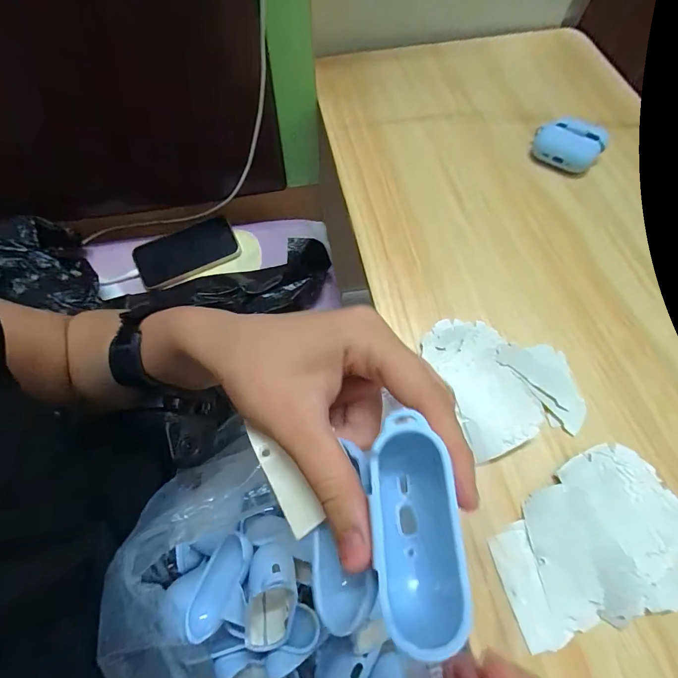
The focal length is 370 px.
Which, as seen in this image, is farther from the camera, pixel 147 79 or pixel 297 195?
pixel 297 195

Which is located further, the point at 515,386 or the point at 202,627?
the point at 515,386

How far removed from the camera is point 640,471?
0.260 m

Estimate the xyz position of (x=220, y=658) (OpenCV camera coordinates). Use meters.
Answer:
(-0.082, 0.220, 0.254)

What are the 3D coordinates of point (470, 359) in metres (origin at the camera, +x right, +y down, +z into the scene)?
(0.107, 0.016, 0.299)

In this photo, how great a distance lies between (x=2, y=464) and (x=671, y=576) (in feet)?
1.269

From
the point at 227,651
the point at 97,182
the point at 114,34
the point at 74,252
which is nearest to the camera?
the point at 114,34

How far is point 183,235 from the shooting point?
567mm

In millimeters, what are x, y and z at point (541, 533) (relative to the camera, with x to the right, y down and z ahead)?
(143, 137, 261)

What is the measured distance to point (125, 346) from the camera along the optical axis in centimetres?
22.3

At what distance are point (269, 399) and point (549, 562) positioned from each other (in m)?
0.240

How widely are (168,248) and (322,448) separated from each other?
0.536 meters

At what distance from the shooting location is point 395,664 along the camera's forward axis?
0.261 meters

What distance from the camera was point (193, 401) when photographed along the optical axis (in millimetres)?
244

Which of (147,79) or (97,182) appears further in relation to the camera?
(97,182)

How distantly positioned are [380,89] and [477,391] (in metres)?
0.447

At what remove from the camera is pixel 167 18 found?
0.426 feet

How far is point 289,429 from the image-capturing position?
0.141 meters

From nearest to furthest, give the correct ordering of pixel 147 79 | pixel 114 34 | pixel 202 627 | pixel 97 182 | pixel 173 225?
pixel 114 34 → pixel 147 79 → pixel 202 627 → pixel 97 182 → pixel 173 225

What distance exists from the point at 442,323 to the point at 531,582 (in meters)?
0.202

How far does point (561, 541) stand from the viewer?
255 mm

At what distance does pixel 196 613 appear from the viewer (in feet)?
0.761
